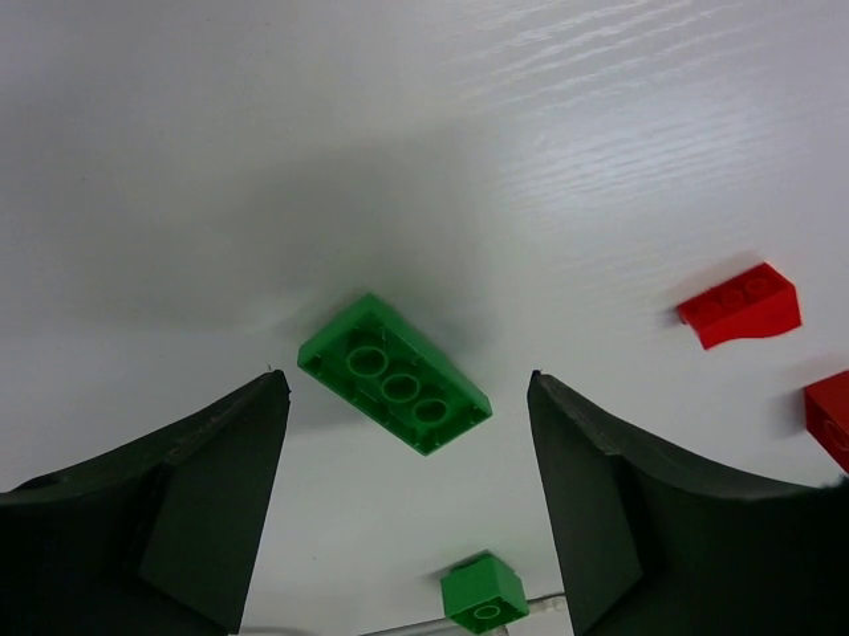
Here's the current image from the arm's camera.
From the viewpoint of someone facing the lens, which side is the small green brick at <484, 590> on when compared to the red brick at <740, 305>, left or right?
right

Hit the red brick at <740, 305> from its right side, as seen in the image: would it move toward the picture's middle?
yes

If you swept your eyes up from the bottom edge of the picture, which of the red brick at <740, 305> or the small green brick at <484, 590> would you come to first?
the small green brick

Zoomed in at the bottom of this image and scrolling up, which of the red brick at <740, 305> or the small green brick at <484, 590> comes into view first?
the small green brick

